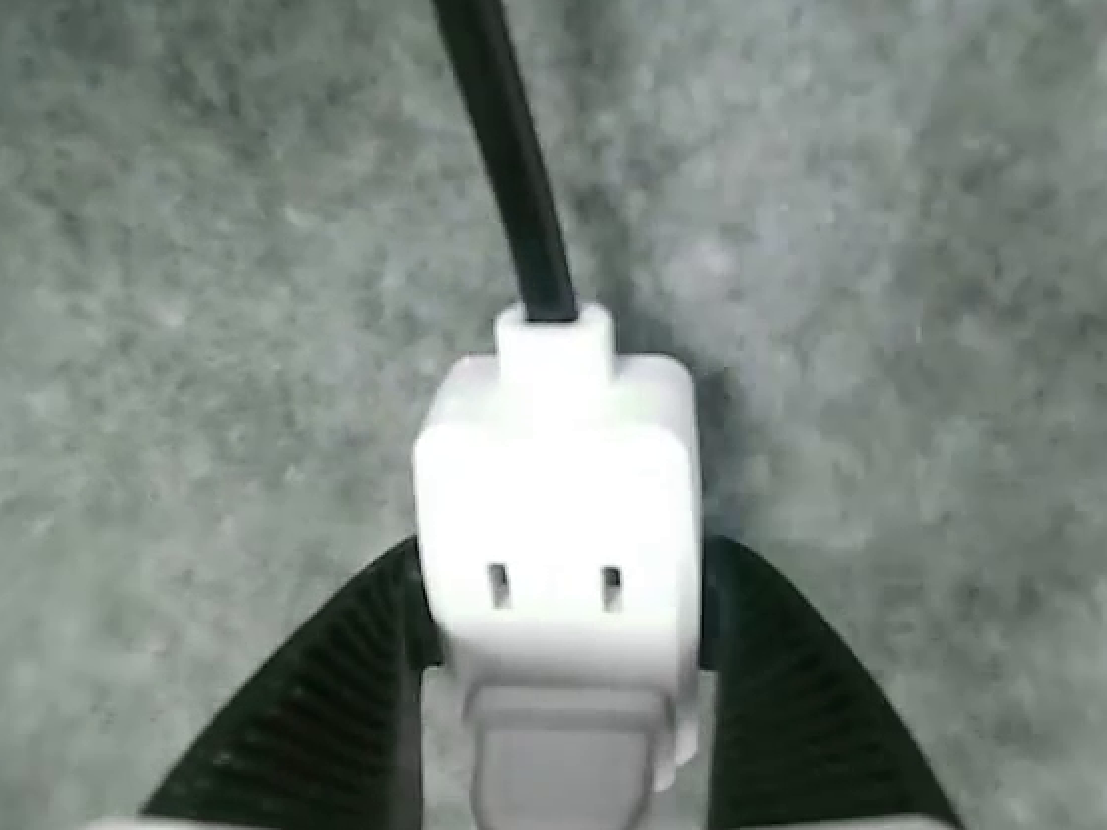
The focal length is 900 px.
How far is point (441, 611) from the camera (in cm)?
10.6
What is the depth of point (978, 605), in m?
0.127
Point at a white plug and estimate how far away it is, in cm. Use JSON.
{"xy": [559, 485], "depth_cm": 9.6}
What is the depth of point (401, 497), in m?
0.123
